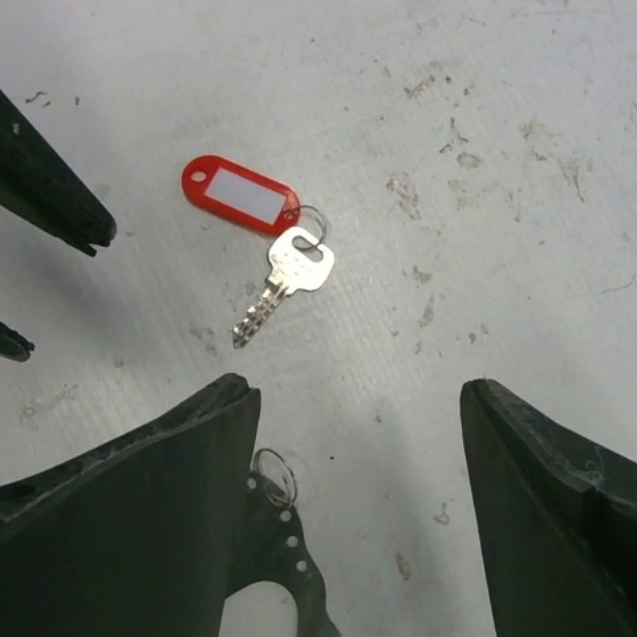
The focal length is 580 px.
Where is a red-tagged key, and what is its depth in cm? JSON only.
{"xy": [230, 191], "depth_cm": 23.0}
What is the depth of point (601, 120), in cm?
25.7
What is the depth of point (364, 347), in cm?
22.9
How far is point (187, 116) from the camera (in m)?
0.24
